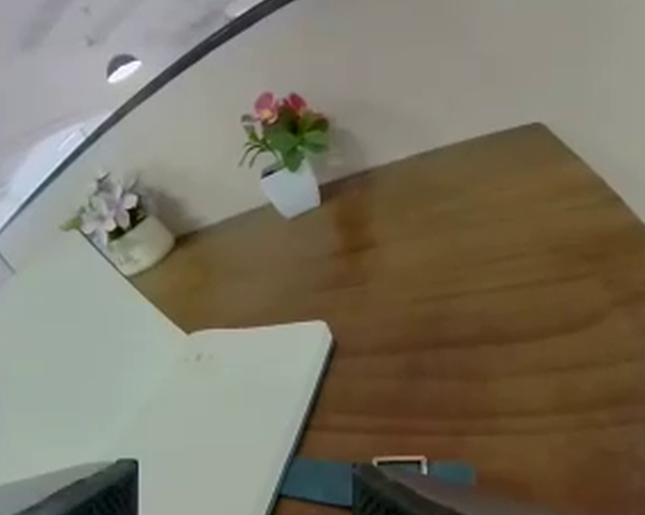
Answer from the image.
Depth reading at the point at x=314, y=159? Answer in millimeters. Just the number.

515

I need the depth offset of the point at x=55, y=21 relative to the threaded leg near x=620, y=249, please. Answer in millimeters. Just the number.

not visible

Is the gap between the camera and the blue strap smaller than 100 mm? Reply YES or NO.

NO

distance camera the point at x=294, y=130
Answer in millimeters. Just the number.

408

